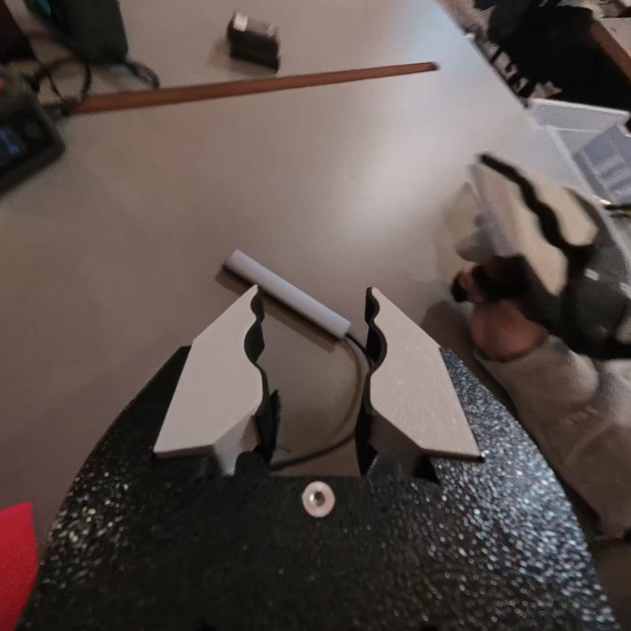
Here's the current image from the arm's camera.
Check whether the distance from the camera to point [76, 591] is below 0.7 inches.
No
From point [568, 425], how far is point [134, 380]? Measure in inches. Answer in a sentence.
The Euclidean distance from point [568, 425] to point [134, 380] measures 14.2 inches.
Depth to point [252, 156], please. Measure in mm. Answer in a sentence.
From where the picture was taken, point [252, 156] is about 276 millimetres away.
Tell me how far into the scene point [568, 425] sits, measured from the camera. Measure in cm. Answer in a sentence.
Seen from the camera, point [568, 425] lies at a depth of 23.7 centimetres.
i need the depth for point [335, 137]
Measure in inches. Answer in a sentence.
The distance between the lens and point [335, 137] is 12.7 inches.
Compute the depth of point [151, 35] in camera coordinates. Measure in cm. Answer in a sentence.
Point [151, 35] sits 28.2 centimetres from the camera.
